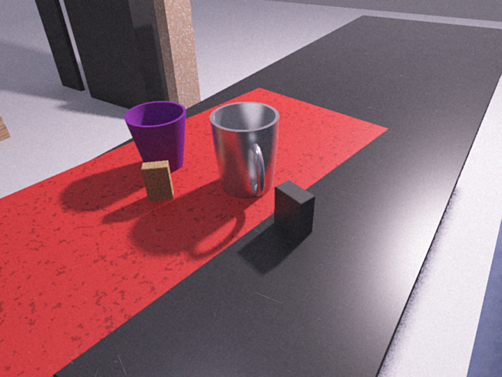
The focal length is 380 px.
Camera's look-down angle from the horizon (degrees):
36 degrees
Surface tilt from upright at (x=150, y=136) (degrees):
10 degrees
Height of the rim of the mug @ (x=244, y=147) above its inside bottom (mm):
108 mm
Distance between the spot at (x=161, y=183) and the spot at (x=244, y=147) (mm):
133 mm
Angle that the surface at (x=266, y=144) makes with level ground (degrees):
87 degrees
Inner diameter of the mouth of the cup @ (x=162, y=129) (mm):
85 mm
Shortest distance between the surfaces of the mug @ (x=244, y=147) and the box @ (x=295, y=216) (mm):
16 mm
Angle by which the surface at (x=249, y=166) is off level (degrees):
86 degrees
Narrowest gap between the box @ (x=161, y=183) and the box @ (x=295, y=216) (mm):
153 mm
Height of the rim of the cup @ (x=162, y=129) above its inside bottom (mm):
85 mm
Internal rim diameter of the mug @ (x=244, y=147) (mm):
84 mm
